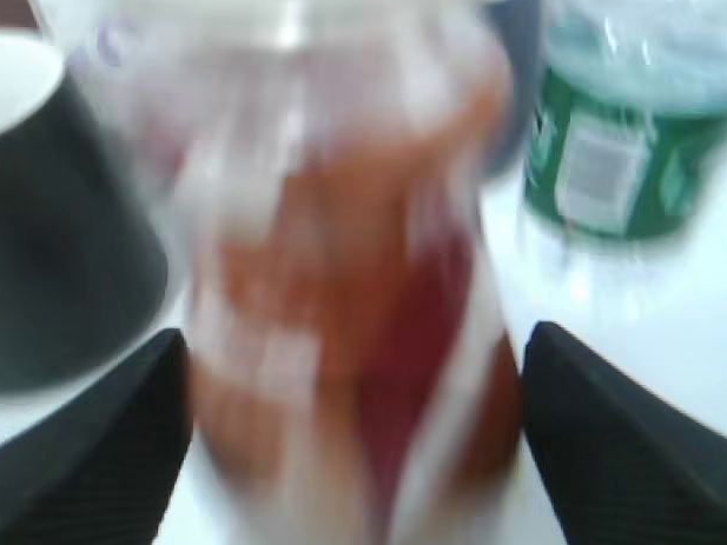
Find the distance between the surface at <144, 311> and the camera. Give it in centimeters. 19.8 centimeters
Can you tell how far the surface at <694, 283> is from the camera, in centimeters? 20.8 centimeters
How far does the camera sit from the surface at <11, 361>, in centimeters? 17.5 centimeters
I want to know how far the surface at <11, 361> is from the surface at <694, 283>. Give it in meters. 0.226 meters
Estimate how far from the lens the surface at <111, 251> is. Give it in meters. 0.178 meters
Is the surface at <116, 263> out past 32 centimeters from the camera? nope
